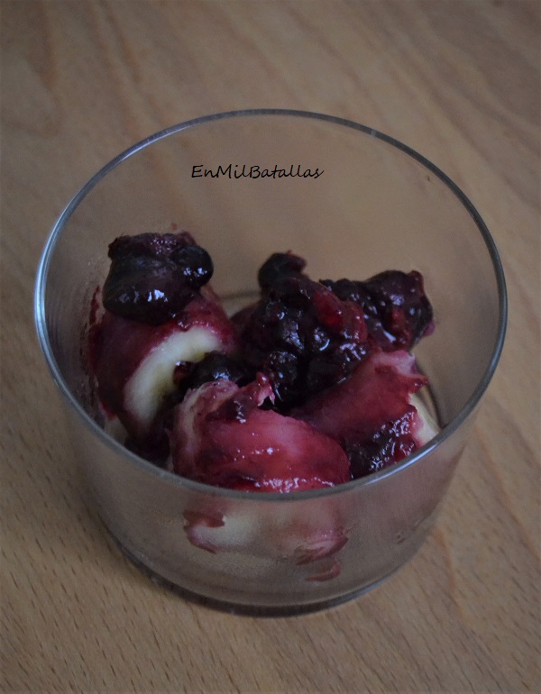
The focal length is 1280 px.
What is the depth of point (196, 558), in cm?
24.4
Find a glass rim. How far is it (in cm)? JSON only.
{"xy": [254, 494], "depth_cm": 21.3}
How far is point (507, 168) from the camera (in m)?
0.328
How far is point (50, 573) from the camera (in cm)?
25.9
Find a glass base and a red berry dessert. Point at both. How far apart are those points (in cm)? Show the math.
Glass base: at (238, 606), depth: about 25.5 cm
Red berry dessert: at (260, 369), depth: about 25.1 cm
Difference across the image: about 4.7 cm
Depth difference = 25.5 - 25.1 = 0.4 cm
Distance = sqrt(difference across the image^2 + depth difference^2) = sqrt(4.7^2 + 0.4^2) = 4.7 cm
